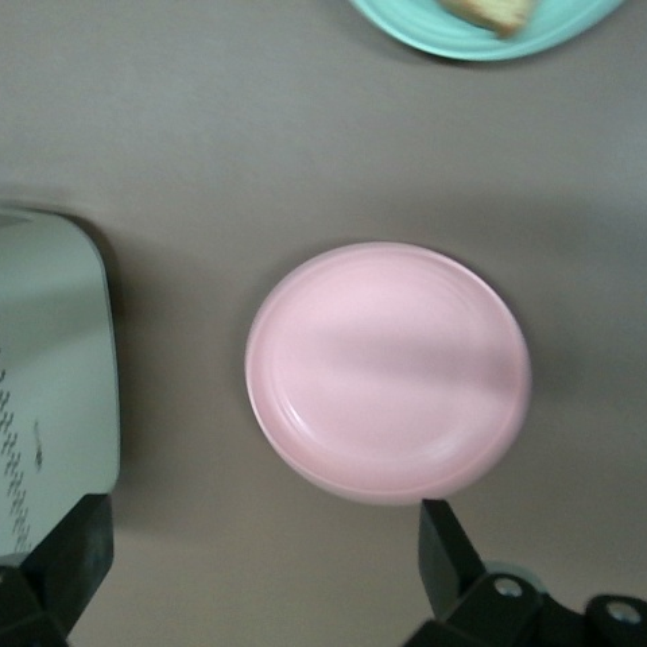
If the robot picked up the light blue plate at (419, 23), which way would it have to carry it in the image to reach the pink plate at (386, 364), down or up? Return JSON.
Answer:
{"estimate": "down"}
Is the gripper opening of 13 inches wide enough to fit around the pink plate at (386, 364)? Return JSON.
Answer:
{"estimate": true}
